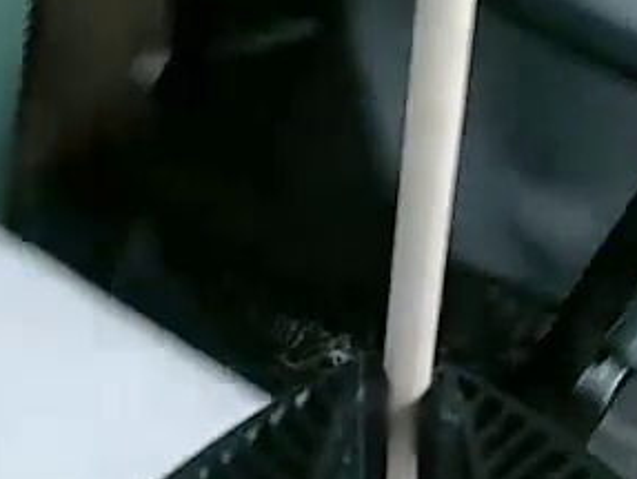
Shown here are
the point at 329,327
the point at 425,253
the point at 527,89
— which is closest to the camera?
the point at 425,253

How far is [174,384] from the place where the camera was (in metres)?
0.48

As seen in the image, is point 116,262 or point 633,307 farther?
point 116,262

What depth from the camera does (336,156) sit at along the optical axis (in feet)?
2.75

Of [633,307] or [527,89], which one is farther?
[633,307]

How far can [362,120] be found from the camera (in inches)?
31.73

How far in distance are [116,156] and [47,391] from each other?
583mm

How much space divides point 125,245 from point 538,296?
430 millimetres

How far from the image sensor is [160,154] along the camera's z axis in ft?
3.15

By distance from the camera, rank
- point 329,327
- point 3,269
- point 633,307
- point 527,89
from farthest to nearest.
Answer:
point 329,327, point 633,307, point 527,89, point 3,269

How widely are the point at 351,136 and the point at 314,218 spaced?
9.3cm

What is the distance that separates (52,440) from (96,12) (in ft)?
2.80

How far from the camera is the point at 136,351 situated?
0.49 m

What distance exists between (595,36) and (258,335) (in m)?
0.48

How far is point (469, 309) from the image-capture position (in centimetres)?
84.2

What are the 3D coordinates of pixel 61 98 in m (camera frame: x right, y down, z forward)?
(-0.304, -0.169, 1.262)

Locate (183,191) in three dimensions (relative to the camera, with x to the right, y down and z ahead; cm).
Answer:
(-12.4, -4.4, 95.8)

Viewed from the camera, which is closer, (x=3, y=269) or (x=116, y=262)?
(x=3, y=269)

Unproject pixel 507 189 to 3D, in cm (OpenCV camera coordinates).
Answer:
(14.3, -3.8, 75.1)

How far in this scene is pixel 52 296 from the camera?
1.647 ft

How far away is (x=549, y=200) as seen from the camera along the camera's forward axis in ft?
2.40

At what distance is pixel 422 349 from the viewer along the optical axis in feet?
0.44

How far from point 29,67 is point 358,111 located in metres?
0.55
